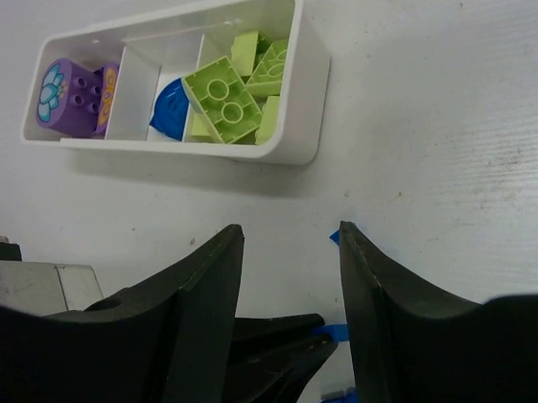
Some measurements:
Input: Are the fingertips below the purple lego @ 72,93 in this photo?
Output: yes
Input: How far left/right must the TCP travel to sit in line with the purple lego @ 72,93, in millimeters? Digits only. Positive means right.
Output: -185
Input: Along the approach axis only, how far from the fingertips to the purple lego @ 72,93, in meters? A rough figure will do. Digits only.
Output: 0.17
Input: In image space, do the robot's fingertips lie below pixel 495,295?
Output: no
